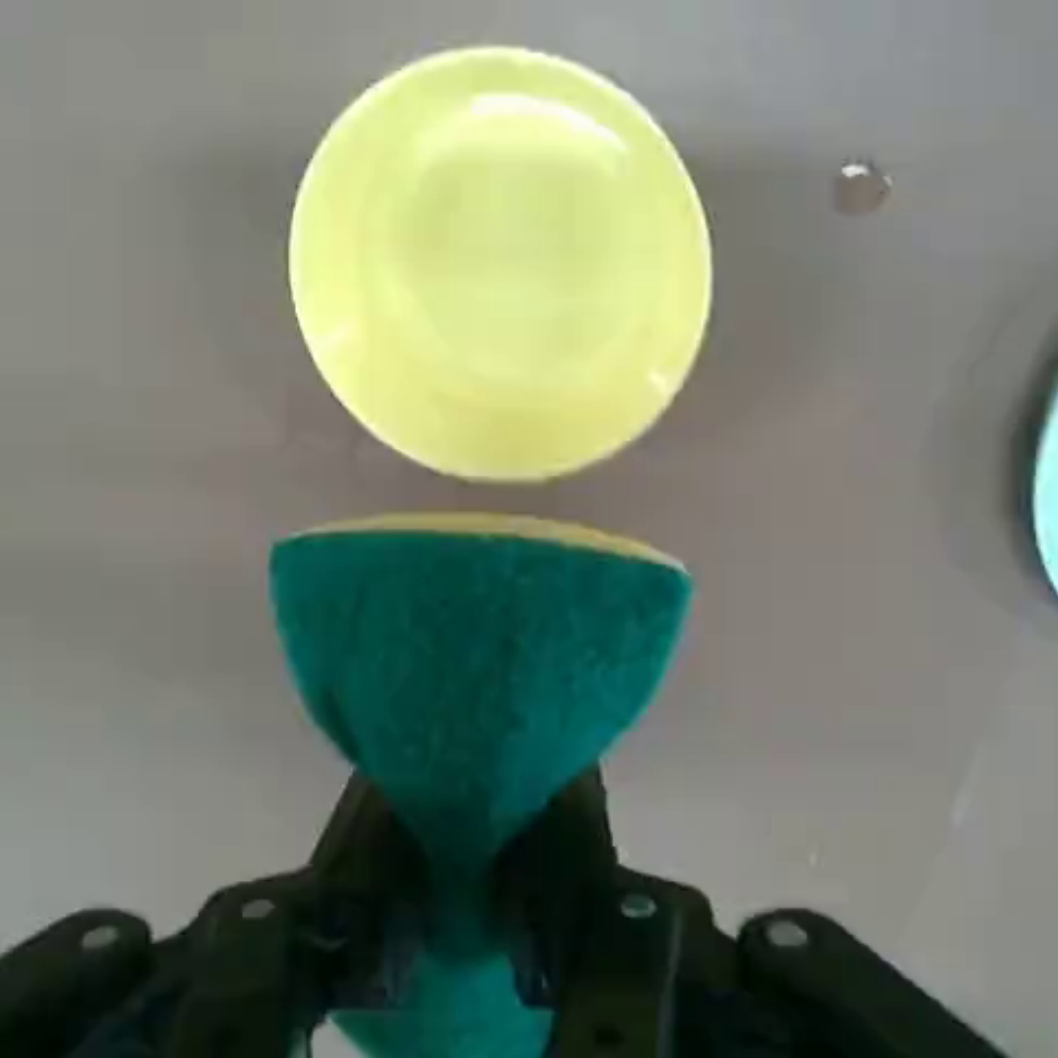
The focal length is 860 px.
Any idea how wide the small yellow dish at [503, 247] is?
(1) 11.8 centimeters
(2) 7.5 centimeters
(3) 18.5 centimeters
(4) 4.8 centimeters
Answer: 1
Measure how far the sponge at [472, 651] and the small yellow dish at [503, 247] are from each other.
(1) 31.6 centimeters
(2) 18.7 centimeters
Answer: 2
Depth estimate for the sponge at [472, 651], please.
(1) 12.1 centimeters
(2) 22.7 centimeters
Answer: 1
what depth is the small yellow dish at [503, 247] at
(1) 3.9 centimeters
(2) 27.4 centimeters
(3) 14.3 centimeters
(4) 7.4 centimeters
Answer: 2
